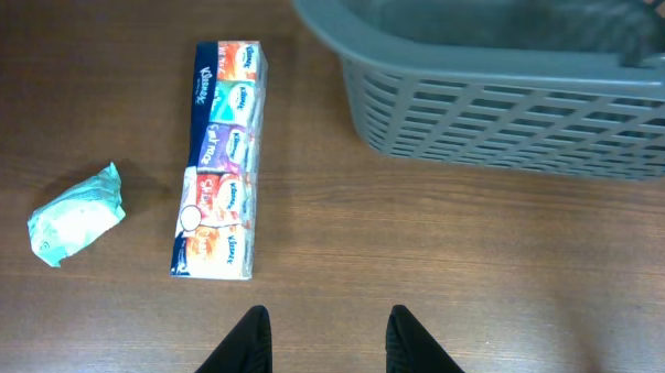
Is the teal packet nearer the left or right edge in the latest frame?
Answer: Left
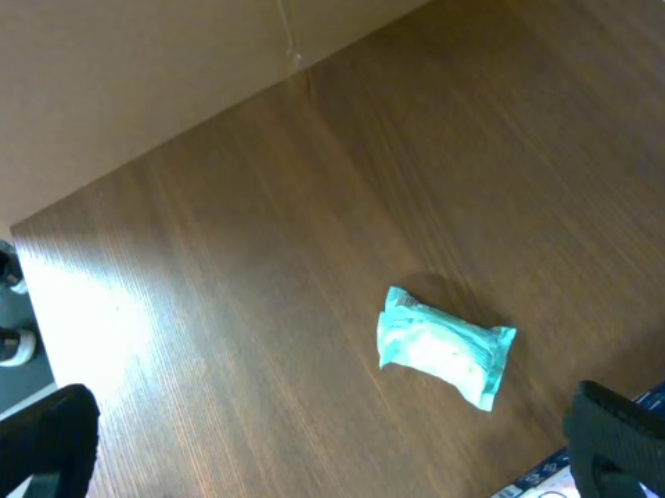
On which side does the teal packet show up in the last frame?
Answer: Right
